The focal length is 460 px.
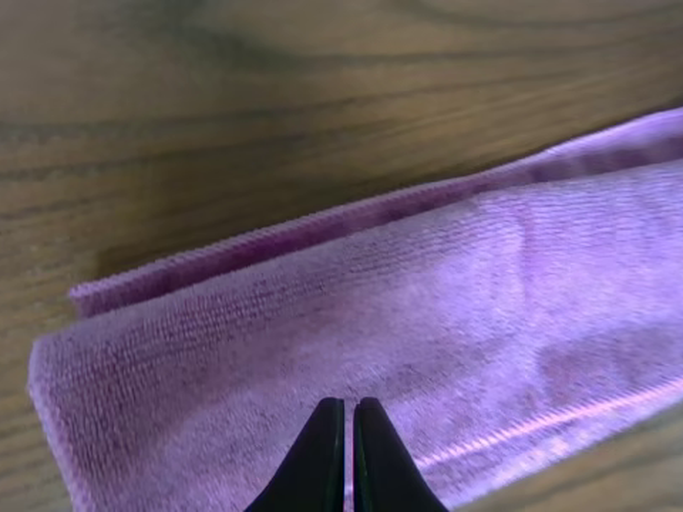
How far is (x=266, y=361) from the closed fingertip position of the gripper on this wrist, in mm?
45

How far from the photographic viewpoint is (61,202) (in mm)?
156

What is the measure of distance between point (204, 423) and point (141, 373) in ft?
0.074

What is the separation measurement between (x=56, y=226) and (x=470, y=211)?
13.8 cm

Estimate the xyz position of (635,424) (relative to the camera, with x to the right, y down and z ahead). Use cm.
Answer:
(12.1, 6.9, 18.6)

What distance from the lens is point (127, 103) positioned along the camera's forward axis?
164 millimetres

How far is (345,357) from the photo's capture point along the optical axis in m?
0.144

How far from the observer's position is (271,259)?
0.464 ft

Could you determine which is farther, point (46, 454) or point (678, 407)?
point (678, 407)

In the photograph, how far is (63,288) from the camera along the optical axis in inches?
5.99

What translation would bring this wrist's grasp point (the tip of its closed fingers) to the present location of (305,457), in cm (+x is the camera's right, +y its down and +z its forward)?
(-0.6, -0.5, -2.8)

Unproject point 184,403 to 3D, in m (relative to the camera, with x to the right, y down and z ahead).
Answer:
(-0.043, 0.040, 0.126)

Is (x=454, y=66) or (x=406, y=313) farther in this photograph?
(x=454, y=66)

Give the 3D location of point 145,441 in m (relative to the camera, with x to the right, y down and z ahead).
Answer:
(-0.051, 0.049, 0.121)

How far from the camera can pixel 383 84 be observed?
185mm

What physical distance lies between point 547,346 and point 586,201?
54 millimetres

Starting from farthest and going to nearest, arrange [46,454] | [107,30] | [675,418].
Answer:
[675,418], [107,30], [46,454]

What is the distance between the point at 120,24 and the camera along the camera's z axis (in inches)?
6.60

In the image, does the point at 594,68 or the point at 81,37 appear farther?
the point at 594,68

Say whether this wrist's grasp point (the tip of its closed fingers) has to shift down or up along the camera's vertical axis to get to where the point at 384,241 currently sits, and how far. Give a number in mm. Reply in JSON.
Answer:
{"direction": "up", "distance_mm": 39}

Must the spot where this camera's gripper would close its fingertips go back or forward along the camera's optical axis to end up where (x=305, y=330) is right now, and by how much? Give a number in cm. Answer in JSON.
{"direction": "forward", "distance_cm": 4.3}

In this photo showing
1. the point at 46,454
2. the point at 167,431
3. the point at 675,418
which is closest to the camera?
the point at 167,431

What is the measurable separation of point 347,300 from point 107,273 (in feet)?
0.269

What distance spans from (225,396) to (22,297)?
78mm

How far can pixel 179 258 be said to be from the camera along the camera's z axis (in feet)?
0.495

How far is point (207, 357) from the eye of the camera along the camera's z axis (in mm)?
128
